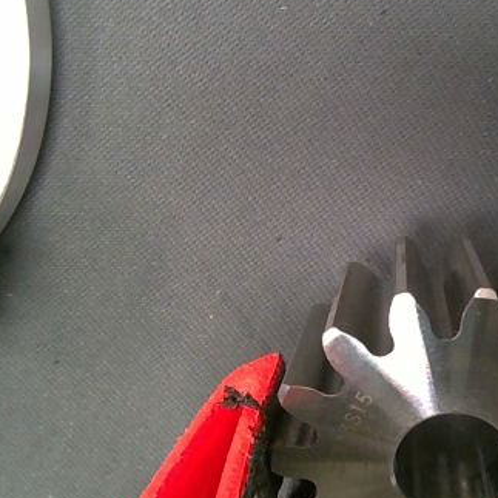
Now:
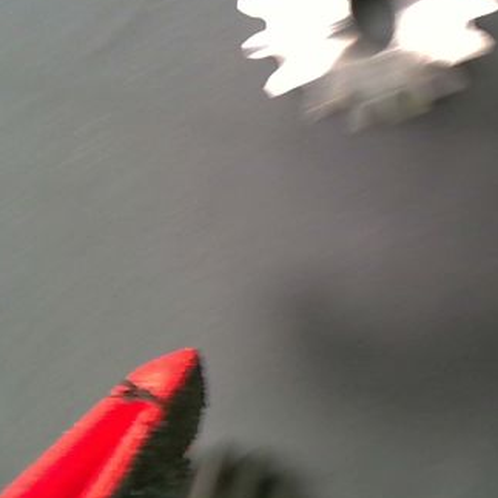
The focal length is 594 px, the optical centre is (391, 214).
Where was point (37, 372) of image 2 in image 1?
[221, 134]
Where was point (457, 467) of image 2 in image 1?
out of view
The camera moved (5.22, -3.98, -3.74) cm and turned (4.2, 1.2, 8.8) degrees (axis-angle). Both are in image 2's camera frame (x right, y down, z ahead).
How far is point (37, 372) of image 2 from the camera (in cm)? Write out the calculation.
Match in image 1: (221, 134)
Lens distortion: small
Corrected for the turn = (221, 134) rotated by (-4.2, -1.2, -8.8) degrees = (202, 205)
Disparity in y = 205 - 372 = -167 px
Pixels from centre = 205 - 214 = -9 px
Depth = (focal length * move down - pixels from centre * move ahead) / disparity = (594 * (-3.98) - (-9) * (-3.74)) / (-167) = (-2364.12 - 33.66) / (-167) = -2397.78 / (-167) = 14.4 cm
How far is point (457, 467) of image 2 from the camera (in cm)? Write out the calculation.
Match in image 1: out of view, so can't triangulate
Estimated depth ~ 15.5 cm
